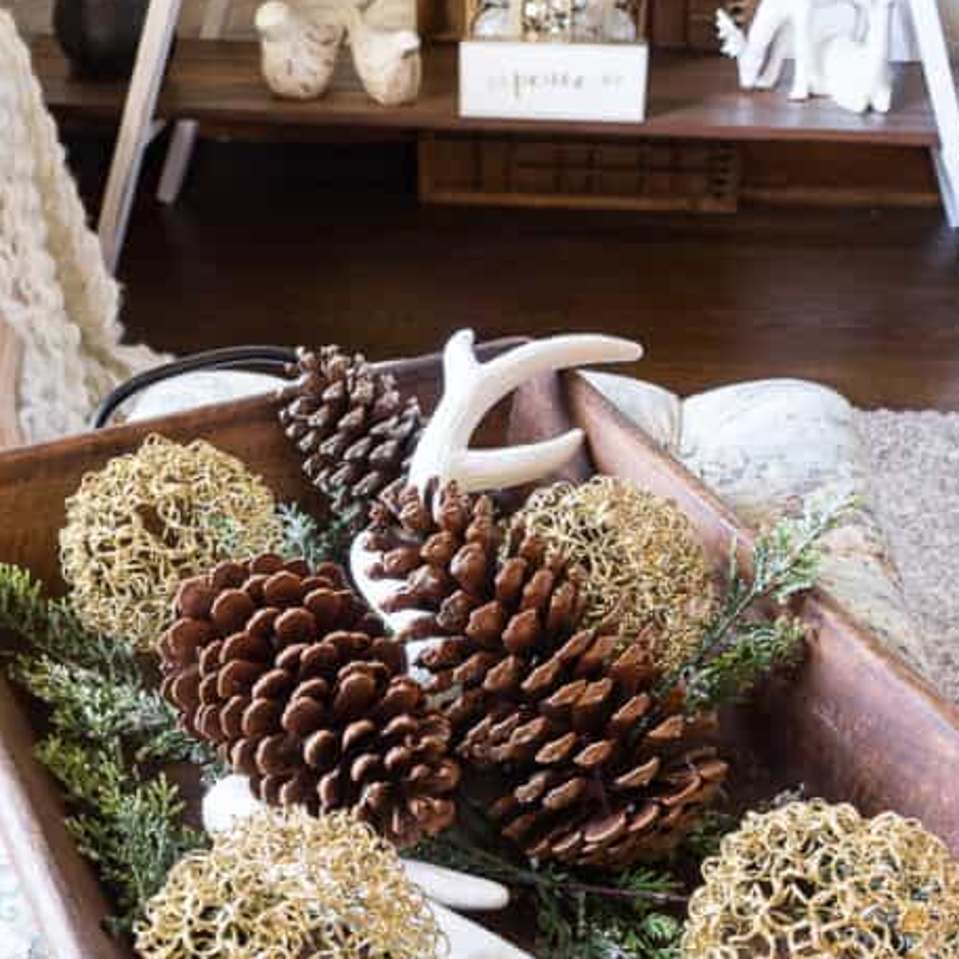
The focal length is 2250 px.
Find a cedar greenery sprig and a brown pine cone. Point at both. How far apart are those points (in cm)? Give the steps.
Cedar greenery sprig: at (89, 727), depth ≈ 86.7 cm
Brown pine cone: at (542, 687), depth ≈ 79.8 cm
Gap in the image plane ≈ 17.3 cm
Depth gap = 86.7 − 79.8 = 6.9 cm
Distance = √(gap in the image plane² + depth gap²) = √(17.3² + 6.9²) = 18.6 cm
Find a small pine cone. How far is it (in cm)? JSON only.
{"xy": [309, 695], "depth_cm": 78.2}
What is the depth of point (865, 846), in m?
0.733
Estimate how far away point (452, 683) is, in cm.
80.8
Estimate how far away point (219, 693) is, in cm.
79.3
